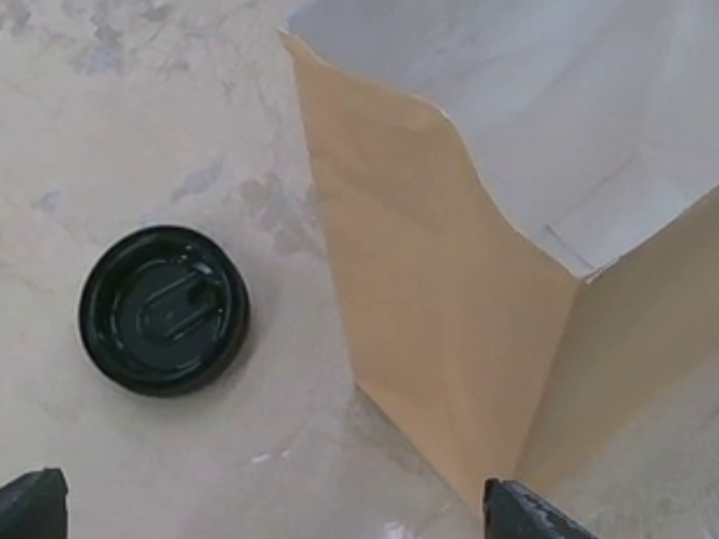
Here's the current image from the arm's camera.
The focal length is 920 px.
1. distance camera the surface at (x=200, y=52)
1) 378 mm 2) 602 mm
2)
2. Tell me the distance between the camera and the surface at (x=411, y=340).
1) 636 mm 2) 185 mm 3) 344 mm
3)
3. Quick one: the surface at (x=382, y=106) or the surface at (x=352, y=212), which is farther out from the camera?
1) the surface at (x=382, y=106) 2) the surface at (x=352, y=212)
2)
